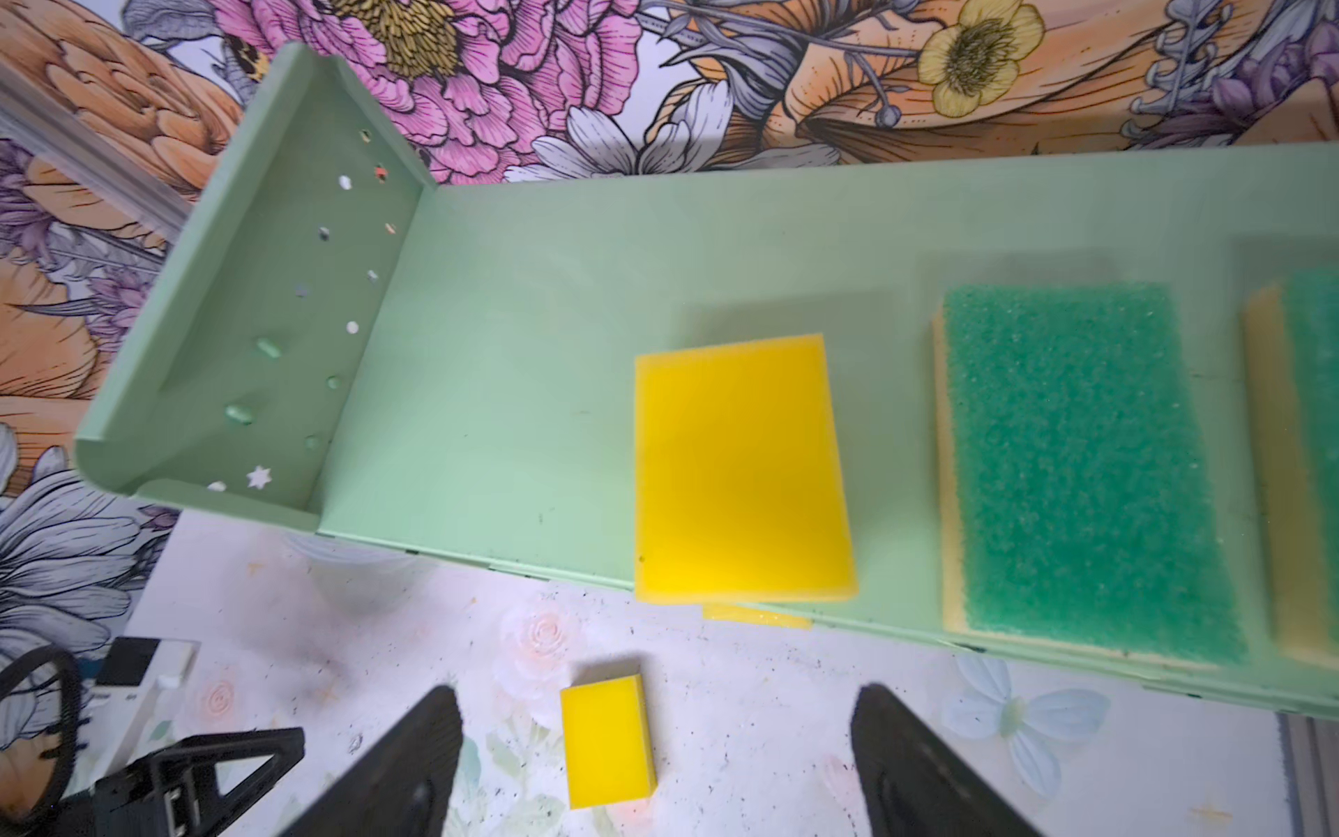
If this picture were projected onto a translucent screen, which side would the dark-green-topped sponge near 1076,501 be on for someone watching from behind it: right or left?
[A] right
[B] left
B
To put the dark-green-topped sponge near 1076,501 on the opposite side of the thick yellow block near 741,503 in the camera's view, should it be moved right or left?
[A] left
[B] right
A
